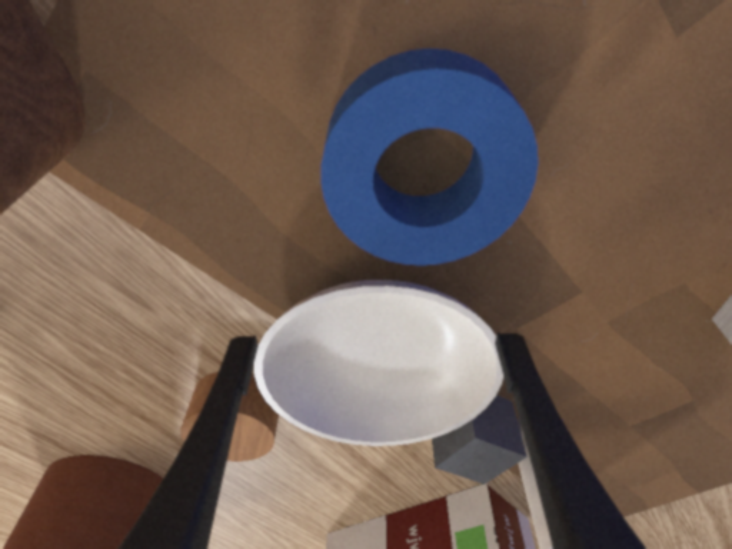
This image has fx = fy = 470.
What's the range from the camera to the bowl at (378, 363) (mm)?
212 mm

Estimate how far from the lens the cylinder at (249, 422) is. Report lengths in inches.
8 in

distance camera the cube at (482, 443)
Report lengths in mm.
206 mm

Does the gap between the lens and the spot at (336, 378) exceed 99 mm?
yes

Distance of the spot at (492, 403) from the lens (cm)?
23 cm

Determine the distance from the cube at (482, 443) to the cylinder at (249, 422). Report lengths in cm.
10 cm

